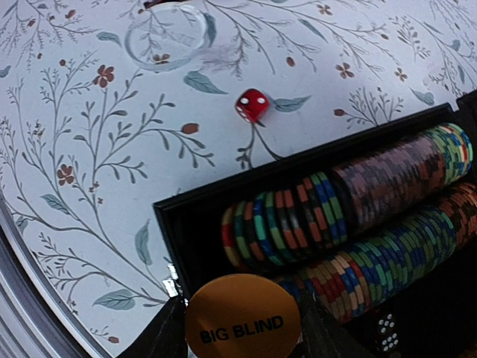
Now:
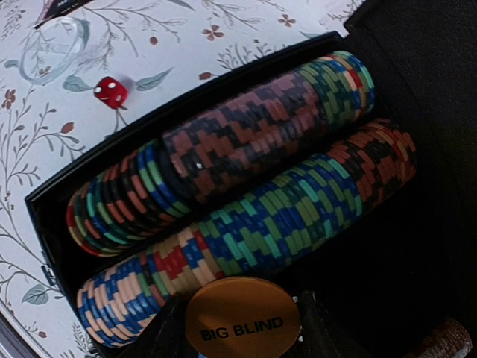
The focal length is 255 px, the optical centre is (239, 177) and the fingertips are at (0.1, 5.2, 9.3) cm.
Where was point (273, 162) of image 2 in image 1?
[405, 209]
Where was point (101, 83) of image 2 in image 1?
[247, 95]
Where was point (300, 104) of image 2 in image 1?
[435, 169]
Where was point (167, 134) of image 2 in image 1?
[342, 173]
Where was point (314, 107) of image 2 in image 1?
[441, 172]
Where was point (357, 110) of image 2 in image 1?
[458, 176]
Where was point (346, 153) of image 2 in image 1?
[452, 209]
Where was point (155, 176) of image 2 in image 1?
[336, 212]
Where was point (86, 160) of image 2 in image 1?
[248, 179]
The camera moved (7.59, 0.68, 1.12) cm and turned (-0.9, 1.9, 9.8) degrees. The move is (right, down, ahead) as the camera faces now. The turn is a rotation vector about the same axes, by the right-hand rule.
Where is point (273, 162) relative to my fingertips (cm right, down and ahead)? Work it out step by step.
Match in image 1: (405, 209)
Lens distortion: too large to triangulate
Depth by eye ≈ 11.3 cm
Right of the camera = (x - centre x) · depth / focal length = (273 - 239) · 11.3 / 255 = 1.5 cm
Down from the camera = (y - centre y) · depth / focal length = (162 - 177) · 11.3 / 255 = -0.7 cm
From the fingertips = (right, down, depth) - fingertips = (1.5, -0.7, 11.3) - (0.1, 5.2, 9.3) = (1.4, -5.9, 2.0) cm
Between the fingers? no
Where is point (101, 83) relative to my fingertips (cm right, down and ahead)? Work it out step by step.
Match in image 1: (247, 95)
Lens distortion: too large to triangulate
Depth by eye ≈ 13.1 cm
Right of the camera ≈ -8.3 cm
Down from the camera ≈ -5.6 cm
From the fingertips = (right, down, depth) - fingertips = (-8.3, -5.6, 13.1) - (0.1, 5.2, 9.3) = (-8.4, -10.8, 3.8) cm
Between the fingers? no
